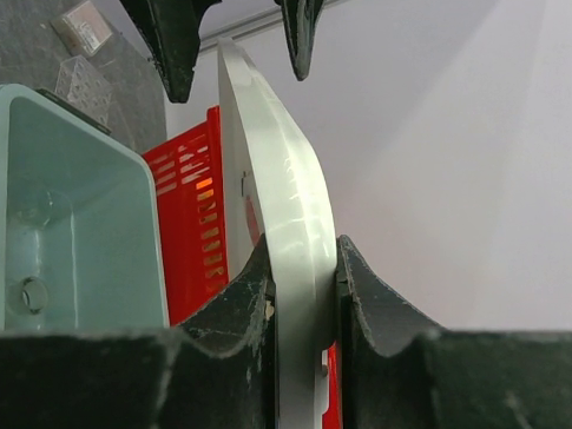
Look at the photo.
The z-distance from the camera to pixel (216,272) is 51.4 centimetres.
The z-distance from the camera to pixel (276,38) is 99.7 centimetres.
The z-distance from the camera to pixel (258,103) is 14.5 centimetres.
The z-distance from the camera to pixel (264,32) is 101.2 centimetres.
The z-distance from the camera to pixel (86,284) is 53.3 centimetres.
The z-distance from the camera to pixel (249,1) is 96.3 centimetres.
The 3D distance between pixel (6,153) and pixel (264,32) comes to 76.5 centimetres.
